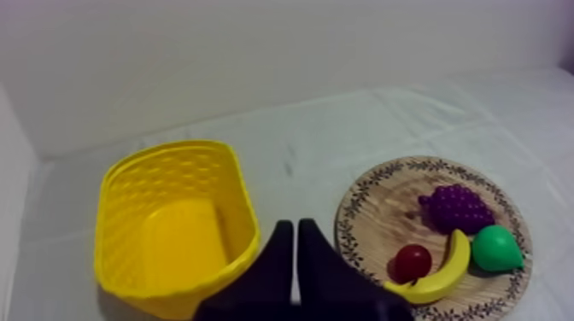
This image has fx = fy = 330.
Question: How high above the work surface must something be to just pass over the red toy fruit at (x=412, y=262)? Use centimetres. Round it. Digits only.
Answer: 5

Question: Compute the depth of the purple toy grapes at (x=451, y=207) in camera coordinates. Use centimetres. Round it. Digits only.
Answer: 44

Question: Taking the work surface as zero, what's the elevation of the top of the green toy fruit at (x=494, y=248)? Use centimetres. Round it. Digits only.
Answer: 6

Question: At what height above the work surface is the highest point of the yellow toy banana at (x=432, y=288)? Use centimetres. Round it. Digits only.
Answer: 4

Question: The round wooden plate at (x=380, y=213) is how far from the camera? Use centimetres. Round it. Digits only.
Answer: 49

